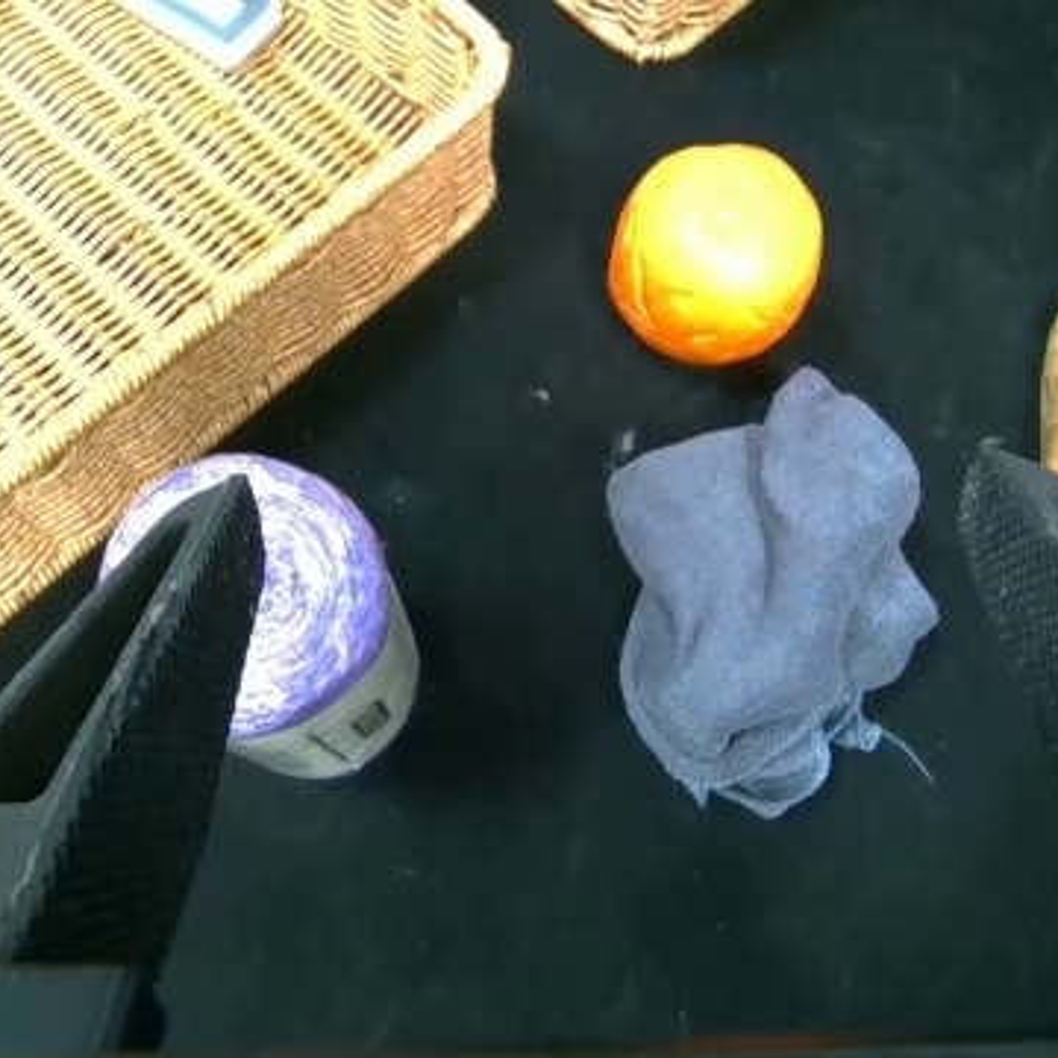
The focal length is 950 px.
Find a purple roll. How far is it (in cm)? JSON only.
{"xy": [327, 686], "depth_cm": 20.0}
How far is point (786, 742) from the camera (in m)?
0.280
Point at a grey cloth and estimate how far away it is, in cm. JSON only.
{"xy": [783, 615], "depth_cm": 26.2}
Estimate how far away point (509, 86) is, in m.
0.388
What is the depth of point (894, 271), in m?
0.375
